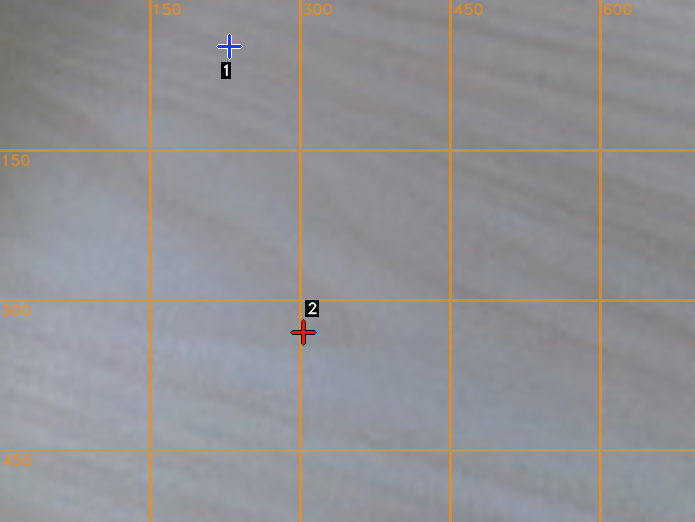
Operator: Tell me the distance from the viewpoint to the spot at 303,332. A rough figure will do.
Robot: ~0.17 meters.
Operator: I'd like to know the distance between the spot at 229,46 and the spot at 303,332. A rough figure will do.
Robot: ~0.06 meters.
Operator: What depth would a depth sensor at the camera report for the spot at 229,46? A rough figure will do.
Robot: ~0.19 meters.
